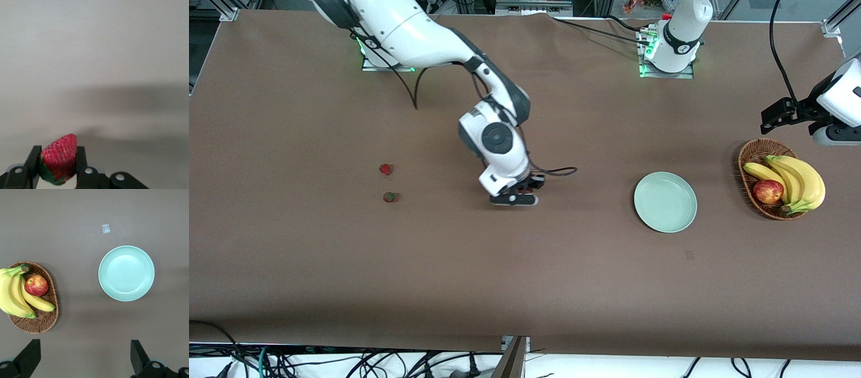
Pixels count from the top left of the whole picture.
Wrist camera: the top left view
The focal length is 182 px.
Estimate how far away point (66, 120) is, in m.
0.201
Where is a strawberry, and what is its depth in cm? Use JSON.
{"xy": [59, 160], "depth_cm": 13.0}
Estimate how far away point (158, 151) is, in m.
0.188
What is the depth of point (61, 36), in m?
0.189
